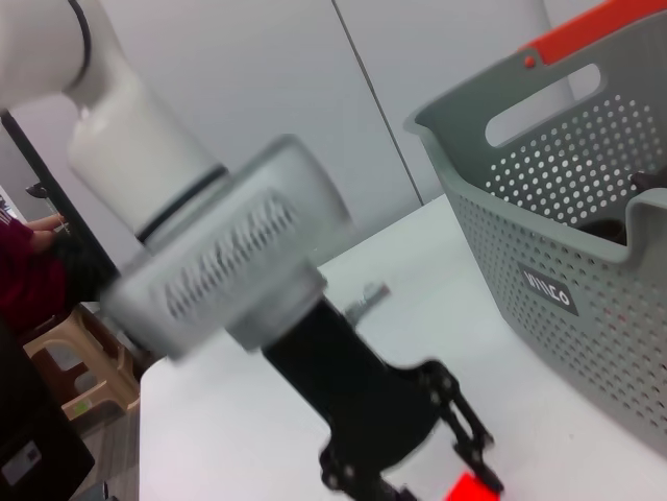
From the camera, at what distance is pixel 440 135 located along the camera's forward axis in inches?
19.52

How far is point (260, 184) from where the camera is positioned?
0.28 m

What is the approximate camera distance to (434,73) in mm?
787

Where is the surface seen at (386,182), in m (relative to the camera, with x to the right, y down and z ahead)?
(0.061, -0.094, 0.824)

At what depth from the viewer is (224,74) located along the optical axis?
2.410 feet

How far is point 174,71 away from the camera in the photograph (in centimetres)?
72.2

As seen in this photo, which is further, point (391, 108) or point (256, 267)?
point (391, 108)

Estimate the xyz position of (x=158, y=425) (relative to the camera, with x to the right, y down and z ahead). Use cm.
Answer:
(-18.5, 17.5, 65.2)

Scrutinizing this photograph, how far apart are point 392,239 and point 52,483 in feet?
1.71

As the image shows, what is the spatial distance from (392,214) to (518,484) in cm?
49.3

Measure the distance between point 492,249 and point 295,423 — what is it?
23.8cm

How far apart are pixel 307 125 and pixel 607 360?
1.687ft

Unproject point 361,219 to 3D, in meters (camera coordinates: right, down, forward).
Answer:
(0.028, -0.046, 0.836)

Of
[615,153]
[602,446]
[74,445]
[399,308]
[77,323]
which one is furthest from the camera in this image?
[77,323]

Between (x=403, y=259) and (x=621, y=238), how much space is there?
252 mm

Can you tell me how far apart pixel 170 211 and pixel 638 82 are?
1.363 feet

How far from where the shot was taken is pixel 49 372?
231.8 cm

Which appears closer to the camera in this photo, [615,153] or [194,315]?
[194,315]

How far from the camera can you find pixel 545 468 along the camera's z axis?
1.288 ft

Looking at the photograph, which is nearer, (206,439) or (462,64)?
(206,439)

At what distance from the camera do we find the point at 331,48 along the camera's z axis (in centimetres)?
75.0

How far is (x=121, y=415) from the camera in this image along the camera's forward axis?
2193mm

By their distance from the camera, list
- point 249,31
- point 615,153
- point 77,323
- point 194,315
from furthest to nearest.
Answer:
point 77,323 > point 249,31 > point 615,153 > point 194,315
